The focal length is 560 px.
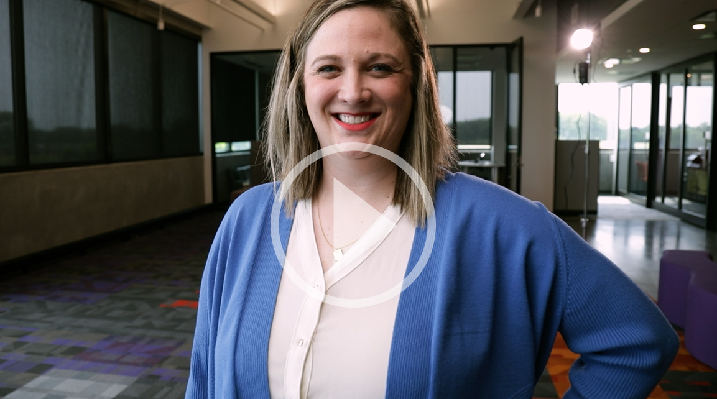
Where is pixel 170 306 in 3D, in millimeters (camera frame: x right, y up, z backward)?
(-1489, -850, -4451)

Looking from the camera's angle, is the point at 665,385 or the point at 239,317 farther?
the point at 665,385

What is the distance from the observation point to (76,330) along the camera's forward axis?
3.89 meters

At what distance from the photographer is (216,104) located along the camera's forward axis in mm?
9949

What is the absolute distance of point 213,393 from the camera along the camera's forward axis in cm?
112

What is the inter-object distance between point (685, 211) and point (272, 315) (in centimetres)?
951

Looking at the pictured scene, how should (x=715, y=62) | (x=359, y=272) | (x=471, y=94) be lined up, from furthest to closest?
(x=471, y=94)
(x=715, y=62)
(x=359, y=272)

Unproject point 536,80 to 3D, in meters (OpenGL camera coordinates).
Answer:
(2.84, 1.89, -8.96)

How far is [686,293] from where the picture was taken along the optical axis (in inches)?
152

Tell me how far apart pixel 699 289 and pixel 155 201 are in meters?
6.90

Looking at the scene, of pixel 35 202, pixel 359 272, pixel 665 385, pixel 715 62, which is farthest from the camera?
pixel 715 62

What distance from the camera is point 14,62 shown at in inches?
218

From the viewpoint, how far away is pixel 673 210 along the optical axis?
9.51m

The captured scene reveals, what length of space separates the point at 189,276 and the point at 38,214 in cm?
184

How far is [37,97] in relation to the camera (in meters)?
5.86

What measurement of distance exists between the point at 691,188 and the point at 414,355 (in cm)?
913

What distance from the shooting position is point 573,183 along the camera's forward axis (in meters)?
9.43

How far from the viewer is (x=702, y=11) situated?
5.81 m

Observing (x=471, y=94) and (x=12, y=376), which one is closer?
(x=12, y=376)

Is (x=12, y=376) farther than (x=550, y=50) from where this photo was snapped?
No

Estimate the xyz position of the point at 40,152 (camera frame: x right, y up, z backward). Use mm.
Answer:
(-3389, 500, -5932)

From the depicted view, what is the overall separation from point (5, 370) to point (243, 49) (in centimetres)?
740

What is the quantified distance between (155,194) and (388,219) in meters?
7.72
